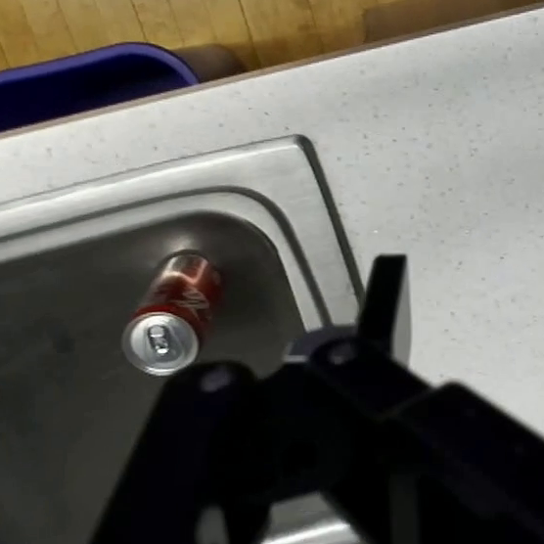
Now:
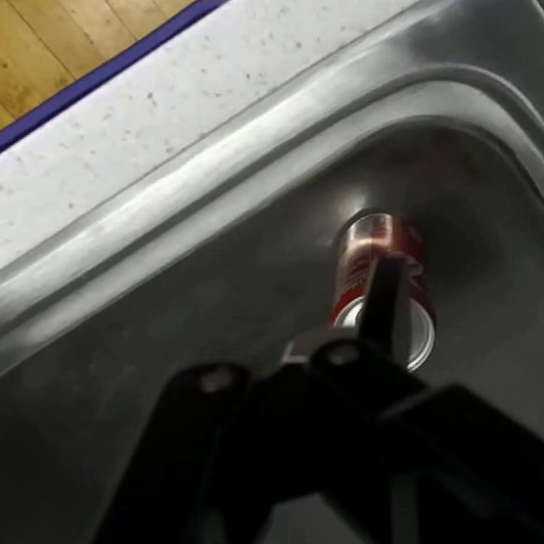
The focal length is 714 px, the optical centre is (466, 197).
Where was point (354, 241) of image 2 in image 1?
[169, 270]
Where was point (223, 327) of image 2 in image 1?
[51, 303]
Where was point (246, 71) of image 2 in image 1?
[116, 154]
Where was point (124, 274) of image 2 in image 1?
out of view
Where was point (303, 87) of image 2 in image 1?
[150, 174]
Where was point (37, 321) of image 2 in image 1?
out of view
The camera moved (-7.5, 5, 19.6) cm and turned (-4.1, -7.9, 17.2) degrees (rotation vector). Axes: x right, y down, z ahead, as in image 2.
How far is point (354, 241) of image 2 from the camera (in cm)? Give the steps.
Same point in image 1: (169, 270)
Lens distortion: small
Without the rotation = (169, 270) rotated by (4.1, 7.9, -17.2) degrees = (305, 283)
Shift in x = 305 − 354 = -49 px
Pixels from centre = 305 − 466 = -161 px
Depth = (focal length × move right − pixels from centre × move ahead) / shift = (714 × (-7.5) − (-161) × 19.6) / (-49) = (-5355 − (-3155.6)) / (-49) = -2199.4 / (-49) = 44.9 cm
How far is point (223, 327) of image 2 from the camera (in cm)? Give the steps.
Same point in image 1: (51, 303)
Lens distortion: small
Without the rotation = (51, 303) rotated by (4.1, 7.9, -17.2) degrees = (214, 342)
Shift in y = 342 − 327 = 15 px
Pixels from centre = 342 − 197 = 145 px
Depth = (focal length × move down − pixels from centre × move ahead) / shift = (714 × 5 − 145 × 19.6) / 15 = (3570 − 2842) / 15 = 728 / 15 = 48.5 cm
